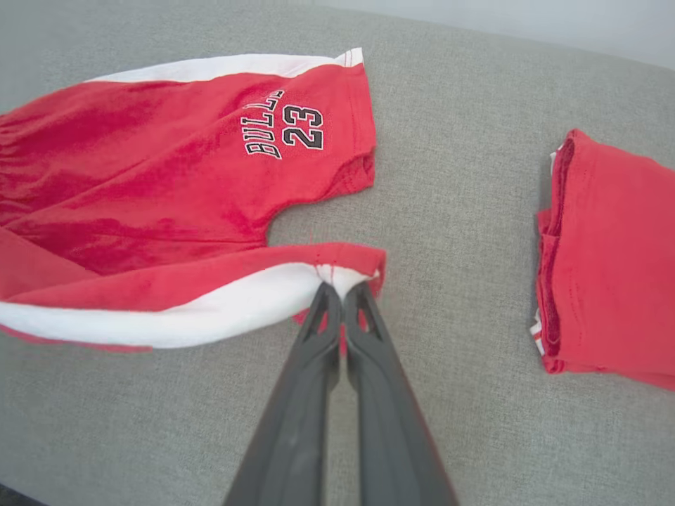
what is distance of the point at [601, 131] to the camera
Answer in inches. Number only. 11.5
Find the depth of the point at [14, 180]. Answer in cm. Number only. 27.0
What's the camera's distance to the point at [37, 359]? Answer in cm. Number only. 24.6
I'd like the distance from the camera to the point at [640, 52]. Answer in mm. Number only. 444
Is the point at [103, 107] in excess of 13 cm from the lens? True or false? true
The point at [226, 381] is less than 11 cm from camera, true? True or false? false
